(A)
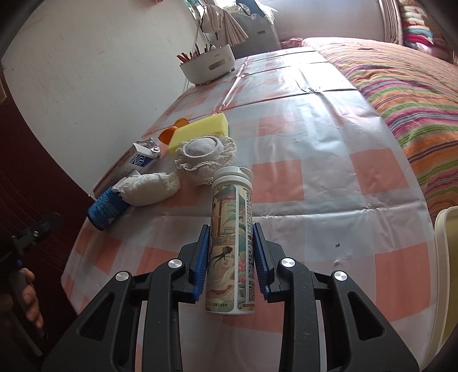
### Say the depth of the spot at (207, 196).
Roughly 197 millimetres.

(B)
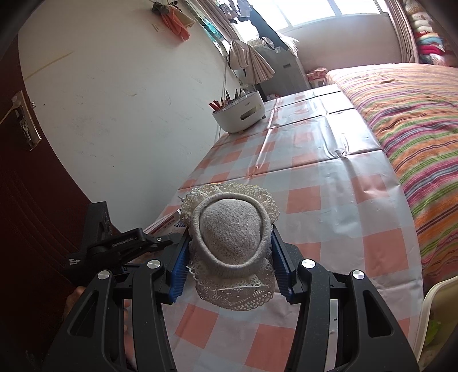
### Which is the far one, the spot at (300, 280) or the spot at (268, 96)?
Probably the spot at (268, 96).

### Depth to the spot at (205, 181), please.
It's about 491 millimetres away.

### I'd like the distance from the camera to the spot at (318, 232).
Roughly 209 millimetres.

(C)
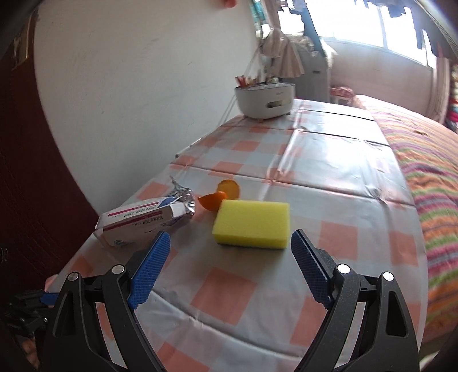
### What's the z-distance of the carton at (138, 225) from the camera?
193 millimetres from the camera.

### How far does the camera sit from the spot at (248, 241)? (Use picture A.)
It's 103 millimetres away.

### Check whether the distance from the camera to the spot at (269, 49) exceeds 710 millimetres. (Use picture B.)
Yes

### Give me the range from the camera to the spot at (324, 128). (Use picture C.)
About 453 millimetres from the camera.

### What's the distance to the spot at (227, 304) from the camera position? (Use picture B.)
Close to 83 millimetres.

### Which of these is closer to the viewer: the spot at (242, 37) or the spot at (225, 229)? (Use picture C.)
The spot at (225, 229), it seems.

